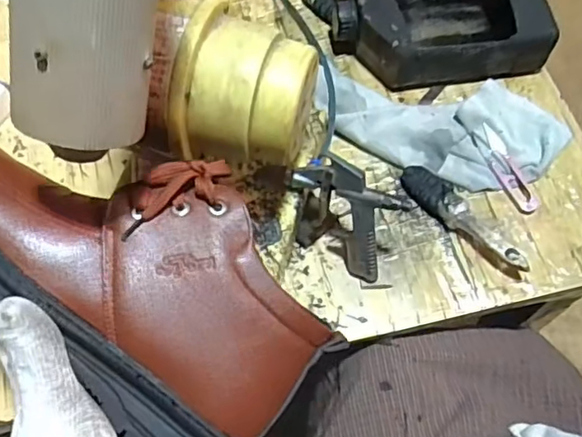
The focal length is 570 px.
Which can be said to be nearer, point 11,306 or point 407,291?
point 11,306

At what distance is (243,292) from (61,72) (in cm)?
15.5

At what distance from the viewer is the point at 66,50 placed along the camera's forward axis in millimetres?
245

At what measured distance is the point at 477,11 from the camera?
27.01 inches

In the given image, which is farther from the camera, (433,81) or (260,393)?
(433,81)

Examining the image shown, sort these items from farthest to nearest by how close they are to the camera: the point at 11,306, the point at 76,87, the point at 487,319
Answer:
the point at 487,319 > the point at 11,306 > the point at 76,87

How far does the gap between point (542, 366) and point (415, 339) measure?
121 millimetres

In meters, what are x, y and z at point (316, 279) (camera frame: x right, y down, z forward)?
(0.024, 0.057, 0.533)

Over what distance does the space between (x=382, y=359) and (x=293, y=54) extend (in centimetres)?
28.2

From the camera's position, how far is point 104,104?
0.261 meters

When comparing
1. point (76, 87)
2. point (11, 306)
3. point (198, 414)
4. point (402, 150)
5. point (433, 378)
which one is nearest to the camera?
point (76, 87)

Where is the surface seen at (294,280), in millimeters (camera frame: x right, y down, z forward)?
(3, 59, 532)

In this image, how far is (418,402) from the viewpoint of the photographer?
493 mm

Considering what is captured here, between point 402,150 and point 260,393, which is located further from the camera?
point 402,150

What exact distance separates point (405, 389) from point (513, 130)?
0.298 metres

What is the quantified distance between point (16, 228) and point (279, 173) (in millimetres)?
246

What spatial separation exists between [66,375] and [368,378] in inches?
11.11

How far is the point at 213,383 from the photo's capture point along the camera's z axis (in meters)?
0.328

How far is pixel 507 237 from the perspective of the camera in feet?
1.732

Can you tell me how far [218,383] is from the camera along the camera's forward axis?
329 mm

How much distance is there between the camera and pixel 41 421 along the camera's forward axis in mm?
289

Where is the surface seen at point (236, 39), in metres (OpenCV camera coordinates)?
(-0.037, -0.122, 0.385)

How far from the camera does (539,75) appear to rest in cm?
64.4
